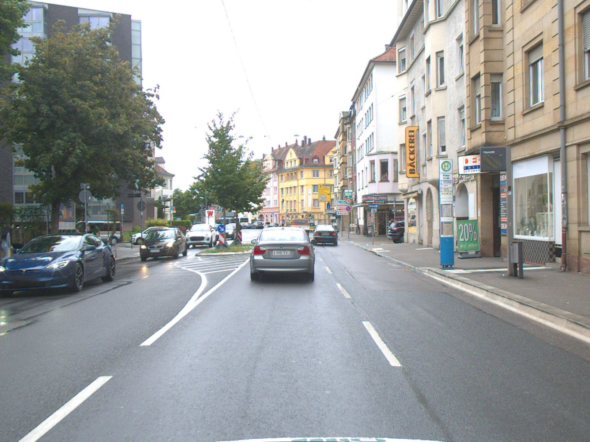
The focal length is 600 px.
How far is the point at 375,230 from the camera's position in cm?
5730

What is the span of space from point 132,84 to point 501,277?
942 inches

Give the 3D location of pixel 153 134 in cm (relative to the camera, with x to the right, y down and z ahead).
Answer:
(-794, -463, 3350)

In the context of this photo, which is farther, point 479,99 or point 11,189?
point 11,189

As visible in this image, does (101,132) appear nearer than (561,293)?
No

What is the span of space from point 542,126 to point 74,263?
557 inches

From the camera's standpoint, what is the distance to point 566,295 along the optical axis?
11697mm

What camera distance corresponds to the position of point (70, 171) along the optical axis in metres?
28.4

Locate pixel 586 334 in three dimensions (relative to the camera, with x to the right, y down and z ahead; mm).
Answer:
(4279, 1586, 8647)

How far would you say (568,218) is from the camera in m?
16.6

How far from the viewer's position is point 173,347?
7.38 meters

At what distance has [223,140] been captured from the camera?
30.8m

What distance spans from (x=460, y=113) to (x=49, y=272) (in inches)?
787

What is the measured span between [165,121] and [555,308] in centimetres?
3060

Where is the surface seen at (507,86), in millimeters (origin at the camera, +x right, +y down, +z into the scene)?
(7665, -4607, 21238)

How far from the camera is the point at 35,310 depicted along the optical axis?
38.7 feet

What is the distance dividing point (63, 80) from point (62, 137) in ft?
9.59

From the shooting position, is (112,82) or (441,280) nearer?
(441,280)

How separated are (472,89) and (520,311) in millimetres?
14050

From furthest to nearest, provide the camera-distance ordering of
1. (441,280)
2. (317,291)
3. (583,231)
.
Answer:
(441,280) → (583,231) → (317,291)

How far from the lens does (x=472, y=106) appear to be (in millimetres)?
23358

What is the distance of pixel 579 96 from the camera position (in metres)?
15.9

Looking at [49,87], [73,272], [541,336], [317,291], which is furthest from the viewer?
[49,87]
